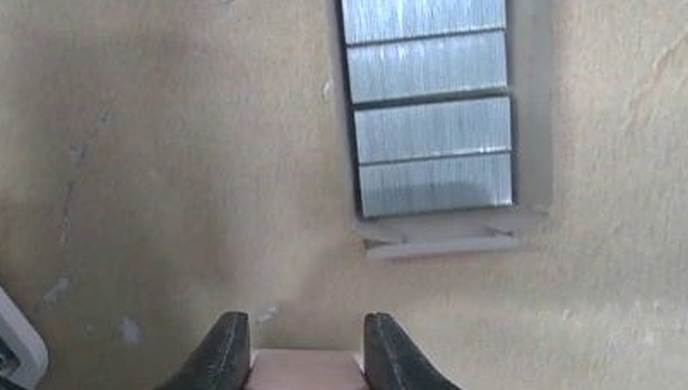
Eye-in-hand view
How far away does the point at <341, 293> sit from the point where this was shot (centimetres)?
19 centimetres.
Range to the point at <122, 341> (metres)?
0.19 metres.
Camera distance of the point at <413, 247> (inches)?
7 inches.
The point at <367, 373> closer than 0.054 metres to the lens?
No.
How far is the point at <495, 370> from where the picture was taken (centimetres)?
19 centimetres.
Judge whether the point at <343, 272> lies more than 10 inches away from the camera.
No.
